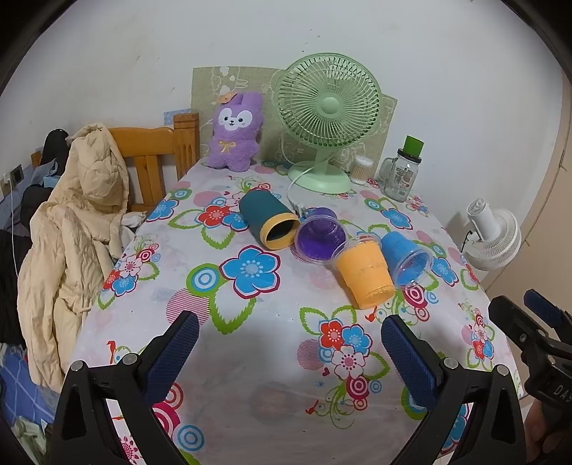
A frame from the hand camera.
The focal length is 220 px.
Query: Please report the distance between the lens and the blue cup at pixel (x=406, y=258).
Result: 27.9 cm
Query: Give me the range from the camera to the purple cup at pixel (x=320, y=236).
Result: 36.7 cm
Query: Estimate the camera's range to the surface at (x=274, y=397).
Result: 18.3 cm
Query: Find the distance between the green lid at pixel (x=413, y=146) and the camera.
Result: 46.4 cm
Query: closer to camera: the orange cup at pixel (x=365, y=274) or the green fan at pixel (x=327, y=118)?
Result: The orange cup
